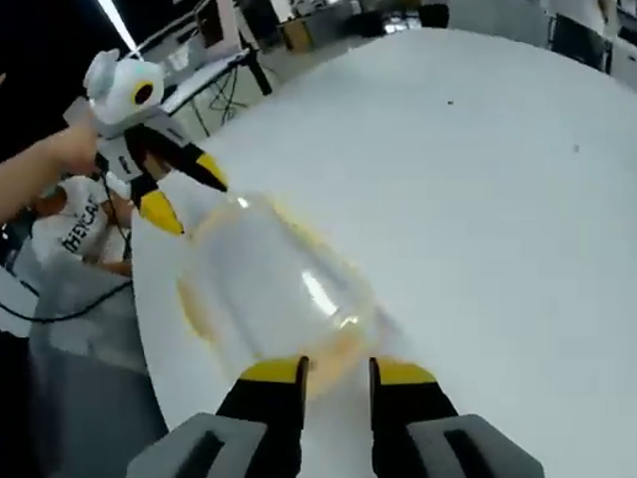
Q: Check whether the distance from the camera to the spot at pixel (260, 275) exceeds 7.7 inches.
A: Yes.
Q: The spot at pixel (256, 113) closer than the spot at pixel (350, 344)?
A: No.
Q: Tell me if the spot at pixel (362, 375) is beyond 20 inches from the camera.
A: No.
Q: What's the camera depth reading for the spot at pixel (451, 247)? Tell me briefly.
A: The depth at the spot at pixel (451, 247) is 8.4 inches.
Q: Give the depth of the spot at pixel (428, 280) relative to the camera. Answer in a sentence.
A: The image puts the spot at pixel (428, 280) at a depth of 8.1 inches.
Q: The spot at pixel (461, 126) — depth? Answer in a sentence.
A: The estimated depth of the spot at pixel (461, 126) from the camera is 11.9 inches.
